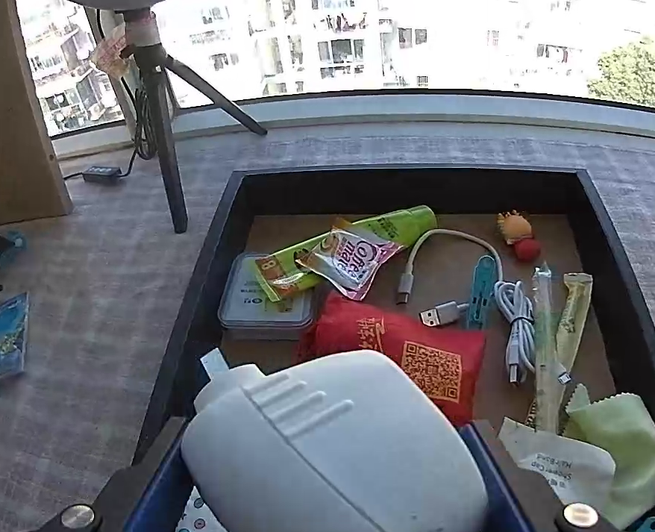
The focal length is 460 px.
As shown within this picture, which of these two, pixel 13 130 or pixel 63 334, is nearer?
pixel 63 334

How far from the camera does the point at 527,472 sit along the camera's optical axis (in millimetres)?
83

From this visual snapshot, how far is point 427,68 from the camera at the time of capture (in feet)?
1.687

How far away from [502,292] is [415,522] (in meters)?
0.267

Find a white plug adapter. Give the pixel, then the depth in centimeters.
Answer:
(335,486), 7.7 centimeters

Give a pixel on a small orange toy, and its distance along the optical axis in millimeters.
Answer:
(518, 232), 357 millimeters

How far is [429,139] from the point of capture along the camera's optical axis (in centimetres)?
49.7

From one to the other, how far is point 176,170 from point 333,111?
8.23 inches

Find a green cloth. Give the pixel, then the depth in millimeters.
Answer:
(626, 448), 208 millimeters

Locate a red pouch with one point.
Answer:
[402,359]

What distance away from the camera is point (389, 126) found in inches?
20.60

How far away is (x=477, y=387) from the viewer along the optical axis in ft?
0.934

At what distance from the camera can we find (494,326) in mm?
315

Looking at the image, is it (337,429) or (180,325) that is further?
(180,325)

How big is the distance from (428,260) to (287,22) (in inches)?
13.13

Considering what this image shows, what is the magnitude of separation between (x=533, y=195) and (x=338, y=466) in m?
0.368

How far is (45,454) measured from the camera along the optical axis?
282 millimetres

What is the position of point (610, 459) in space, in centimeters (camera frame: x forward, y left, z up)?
(20.6, -16.1, -10.6)

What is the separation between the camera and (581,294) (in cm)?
31.2

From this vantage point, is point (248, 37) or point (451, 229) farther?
point (248, 37)

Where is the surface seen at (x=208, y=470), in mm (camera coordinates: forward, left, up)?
(86, 25, -42)

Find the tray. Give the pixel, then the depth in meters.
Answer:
(650, 346), 0.234 meters
